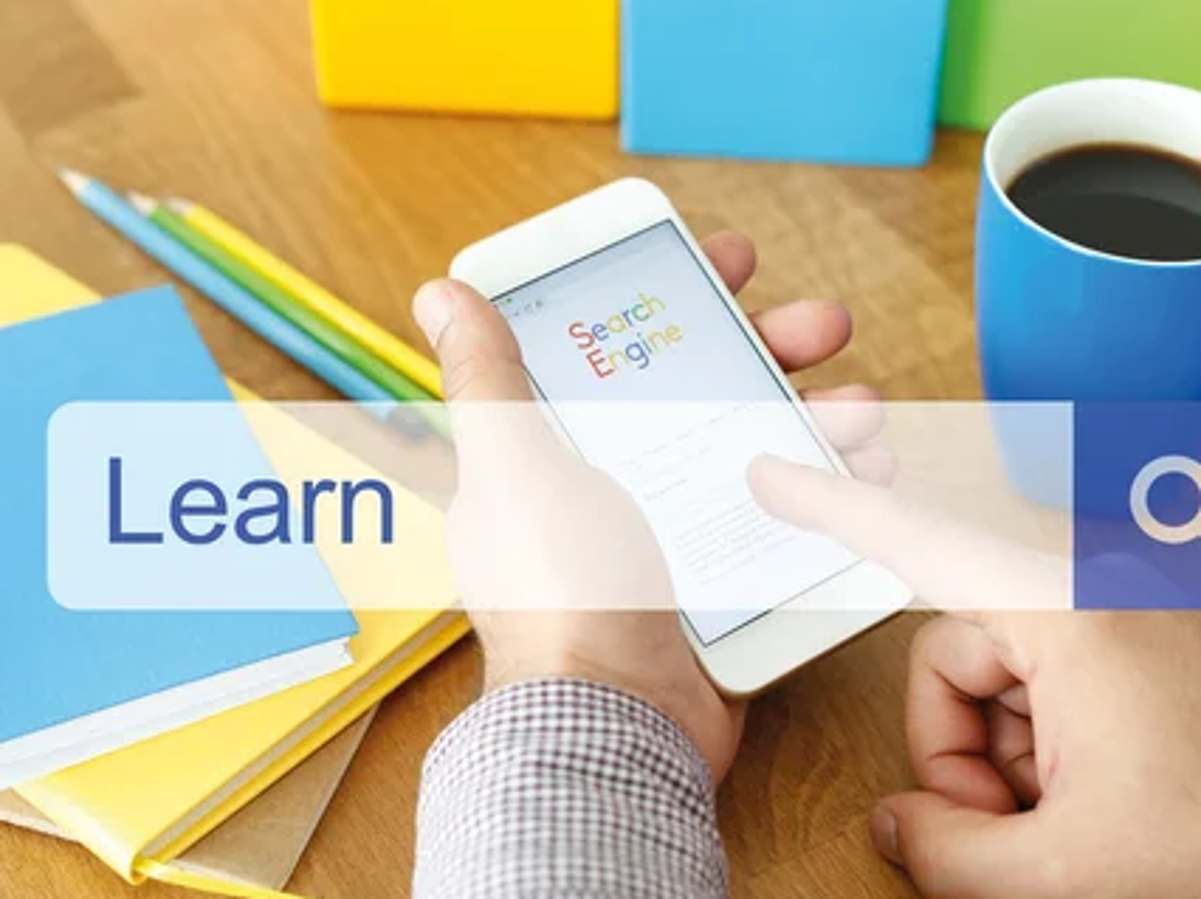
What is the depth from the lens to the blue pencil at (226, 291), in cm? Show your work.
Opposite edges: (61, 170), (388, 412)
True size parallel to the image plane ≈ 17.7 cm
Size in the image = sqrt((388 - 61)^2 + (412 - 170)^2) = 407 px
Focal length ≈ 1860 px
Depth = focal length * true size / size in the image = 1860 * 17.7 / 407 = 80.9 cm
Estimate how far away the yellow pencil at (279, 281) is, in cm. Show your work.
Opposite edges: (158, 204), (440, 395)
True size parallel to the image plane ≈ 14.8 cm
Size in the image = sqrt((440 - 158)^2 + (395 - 204)^2) = 341 px
Depth = focal length * true size / size in the image = 1860 * 14.8 / 341 = 80.7 cm
